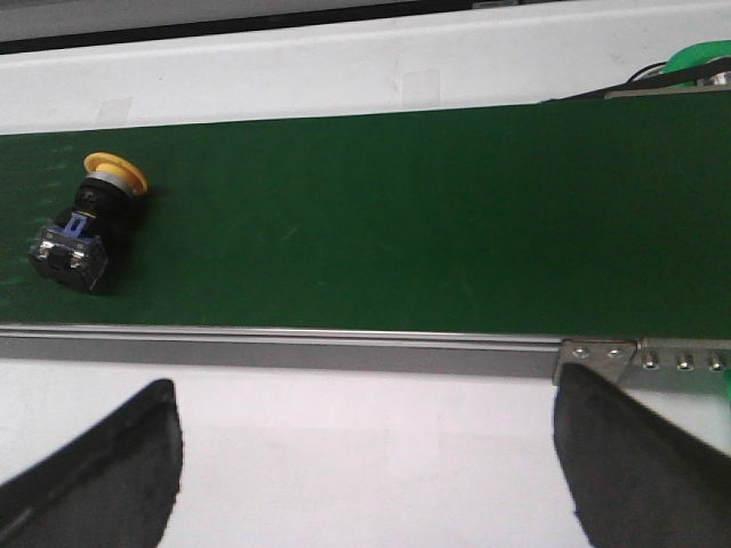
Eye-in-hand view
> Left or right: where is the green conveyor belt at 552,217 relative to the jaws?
right
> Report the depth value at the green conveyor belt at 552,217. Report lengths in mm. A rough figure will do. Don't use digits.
three hundred three millimetres
